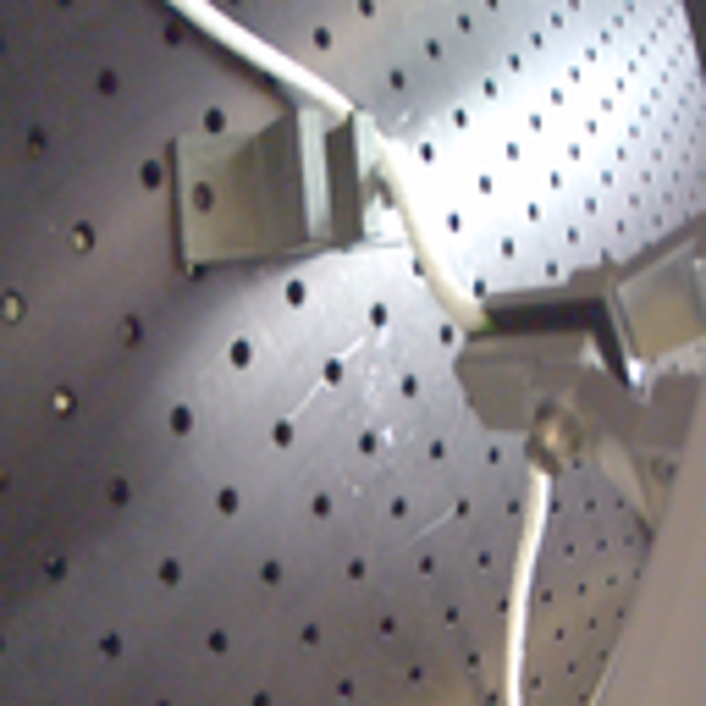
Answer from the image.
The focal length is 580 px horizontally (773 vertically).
Q1. What's the depth of the fixture at (261, 195) in this frame in cm? A rough figure will do. Answer in a sentence.
A1. Looking through the camera, the fixture at (261, 195) is about 18 cm away.

Q2. What distance is the surface at (361, 261) from the camera at in cm? A rough figure will do. Answer in a sentence.
A2. The surface at (361, 261) is at a depth of 21 cm.

Q3. How far do you reckon the fixture at (261, 195) is from the surface at (129, 206) in cm? A rough figure will do. Answer in a sentence.
A3. The segment joining the fixture at (261, 195) and the surface at (129, 206) has a length of 4 cm.

Q4. depth from camera for the surface at (471, 245)
Report lengths in cm. A rough figure will do. Answer in a sentence.
A4. From the viewpoint of this photo, the surface at (471, 245) is 24 cm away.

Q5. quick q: the surface at (659, 118) farther from cam than the surface at (129, 206)?
A5. yes

Q6. So how far is the surface at (659, 118) from the surface at (361, 626) in cm? A rough figure will do. Answer in a sentence.
A6. Between the surface at (659, 118) and the surface at (361, 626), the distance is 31 cm.

Q7. From the camera, how far is the surface at (383, 52) in cm? A rough figure will do. Answer in a sentence.
A7. From where the picture was taken, the surface at (383, 52) is about 21 cm away.

